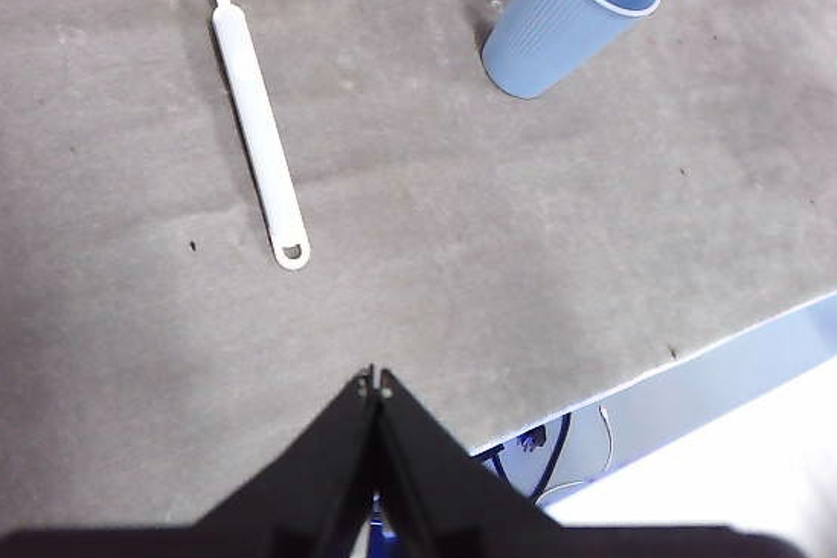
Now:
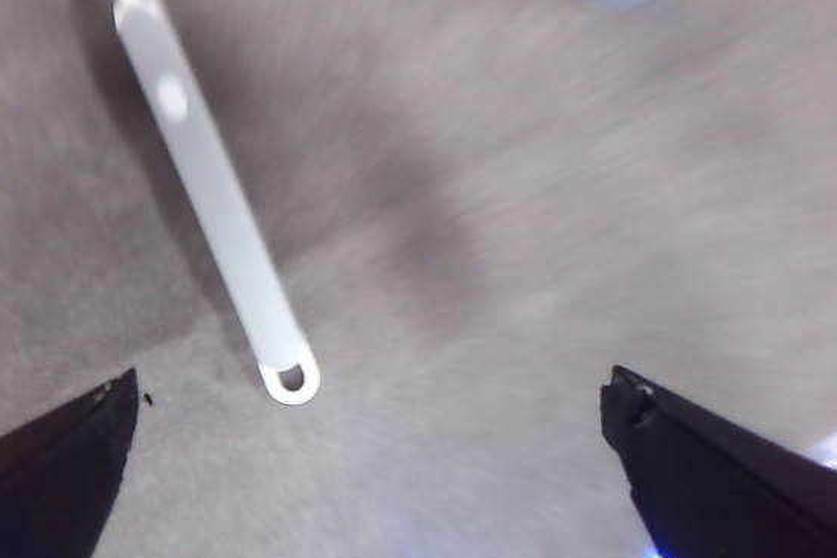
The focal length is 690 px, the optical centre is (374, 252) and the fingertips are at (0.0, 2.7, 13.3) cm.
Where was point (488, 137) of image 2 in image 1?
[428, 148]
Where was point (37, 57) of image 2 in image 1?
[151, 31]
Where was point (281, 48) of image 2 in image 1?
[306, 65]
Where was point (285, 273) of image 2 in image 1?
[293, 192]
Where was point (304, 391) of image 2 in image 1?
[299, 261]
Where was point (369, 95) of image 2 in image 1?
[357, 105]
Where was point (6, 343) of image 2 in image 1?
[102, 188]
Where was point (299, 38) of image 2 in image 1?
[318, 63]
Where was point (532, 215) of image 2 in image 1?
[451, 198]
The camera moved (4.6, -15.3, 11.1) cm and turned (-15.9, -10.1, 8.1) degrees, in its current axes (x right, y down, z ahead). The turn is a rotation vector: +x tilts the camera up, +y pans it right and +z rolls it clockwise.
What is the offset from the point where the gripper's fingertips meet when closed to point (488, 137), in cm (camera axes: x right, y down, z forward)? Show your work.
Same point in image 1: (428, 148)
Lens distortion: small
Without the rotation = (428, 148) rotated by (15.9, 10.1, -8.1) degrees = (532, -85)
Parallax in y = -85 − 137 = -222 px
Pixels from centre = -85 − 252 = -337 px
Depth = (focal length × move down − pixels from centre × move ahead) / parallax = (690 × (-15.3) − (-337) × 11.1) / (-222) = (-10557 − (-3740.7)) / (-222) = -6816.3 / (-222) = 30.7 cm
Right of the camera = (x − centre x) × depth / focal length = (488 − 374) × 30.7 / 690 = 5.1 cm
Down from the camera = (y − centre y) × depth / focal length = (137 − 252) × 30.7 / 690 = -5.1 cm
From the fingertips = (right, down, depth) − fingertips = (5.1, -5.1, 30.7) − (0.0, 2.7, 13.3) = (5.1, -7.8, 17.4) cm
Would the fingertips close on that exact spot? no
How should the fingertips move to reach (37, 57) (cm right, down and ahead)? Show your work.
Same point in image 1: (151, 31)
Lens distortion: small
Without the rotation = (151, 31) rotated by (15.9, 10.1, -8.1) degrees = (214, -160)
Parallax in y = -160 − 57 = -217 px
Pixels from centre = -160 − 252 = -412 px
Depth = (focal length × move down − pixels from centre × move ahead) / parallax = (690 × (-15.3) − (-412) × 11.1) / (-217) = (-10557 − (-4573.2)) / (-217) = -5983.8 / (-217) = 27.6 cm
Right of the camera = (x − centre x) × depth / focal length = (37 − 374) × 27.6 / 690 = -13.5 cm
Down from the camera = (y − centre y) × depth / focal length = (57 − 252) × 27.6 / 690 = -7.8 cm
From the fingertips = (right, down, depth) − fingertips = (-13.5, -7.8, 27.6) − (0.0, 2.7, 13.3) = (-13.5, -10.5, 14.3) cm
Would the fingertips close on that exact spot? no
